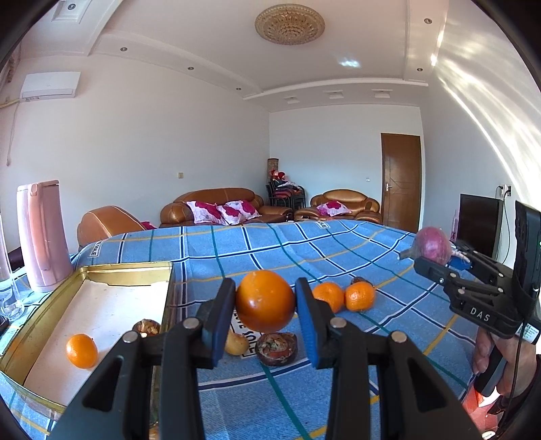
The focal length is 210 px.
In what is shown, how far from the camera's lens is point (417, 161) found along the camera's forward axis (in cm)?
319.1

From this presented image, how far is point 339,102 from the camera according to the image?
360.2 centimetres

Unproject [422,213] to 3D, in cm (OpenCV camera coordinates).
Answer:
(324.5, -36.8, 333.5)

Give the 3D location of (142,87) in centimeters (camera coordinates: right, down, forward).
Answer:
(-165.4, -196.1, 192.8)

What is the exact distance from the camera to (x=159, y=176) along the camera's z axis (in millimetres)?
2500

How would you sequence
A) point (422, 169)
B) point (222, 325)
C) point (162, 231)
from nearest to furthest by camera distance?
point (222, 325)
point (162, 231)
point (422, 169)

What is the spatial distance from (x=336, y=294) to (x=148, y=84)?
10.578 feet

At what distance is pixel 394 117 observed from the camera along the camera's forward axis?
3.197 m

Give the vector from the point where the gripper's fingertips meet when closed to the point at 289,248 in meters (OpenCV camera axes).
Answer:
(0.059, 0.007, 0.361)

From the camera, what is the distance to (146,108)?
2095mm

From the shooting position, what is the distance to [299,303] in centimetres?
10.5

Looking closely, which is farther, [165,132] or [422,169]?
[422,169]

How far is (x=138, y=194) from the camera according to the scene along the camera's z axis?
2276 millimetres

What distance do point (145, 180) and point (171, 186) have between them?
0.436m

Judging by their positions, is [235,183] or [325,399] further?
[235,183]

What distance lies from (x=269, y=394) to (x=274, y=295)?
11.5 cm

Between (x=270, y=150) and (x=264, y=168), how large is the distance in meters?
0.552

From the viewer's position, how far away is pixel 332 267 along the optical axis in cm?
41.2

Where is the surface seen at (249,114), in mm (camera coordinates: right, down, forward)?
(-327, -2506, 3926)

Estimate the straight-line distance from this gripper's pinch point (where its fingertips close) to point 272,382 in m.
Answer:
0.109

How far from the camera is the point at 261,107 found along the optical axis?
416.9 centimetres

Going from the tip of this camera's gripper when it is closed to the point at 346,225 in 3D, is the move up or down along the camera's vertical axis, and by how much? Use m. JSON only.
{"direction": "up", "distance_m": 0.052}

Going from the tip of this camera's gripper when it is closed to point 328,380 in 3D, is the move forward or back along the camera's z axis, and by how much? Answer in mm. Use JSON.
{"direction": "forward", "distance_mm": 21}

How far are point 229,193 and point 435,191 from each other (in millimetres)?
3687

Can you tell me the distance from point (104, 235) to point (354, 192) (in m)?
3.889

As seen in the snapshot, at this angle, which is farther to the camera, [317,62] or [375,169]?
[375,169]

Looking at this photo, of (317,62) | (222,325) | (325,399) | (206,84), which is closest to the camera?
(222,325)
